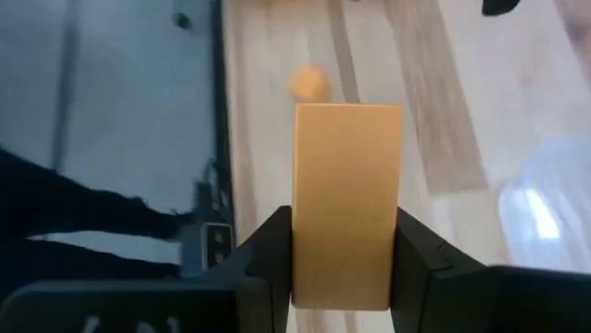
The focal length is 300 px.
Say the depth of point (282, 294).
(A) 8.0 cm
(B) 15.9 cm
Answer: (A) 8.0 cm
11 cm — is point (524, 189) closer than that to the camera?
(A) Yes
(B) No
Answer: (B) No
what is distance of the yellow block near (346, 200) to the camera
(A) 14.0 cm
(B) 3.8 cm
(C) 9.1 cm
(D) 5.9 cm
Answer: (C) 9.1 cm
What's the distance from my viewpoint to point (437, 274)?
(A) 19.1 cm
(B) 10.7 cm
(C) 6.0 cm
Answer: (C) 6.0 cm
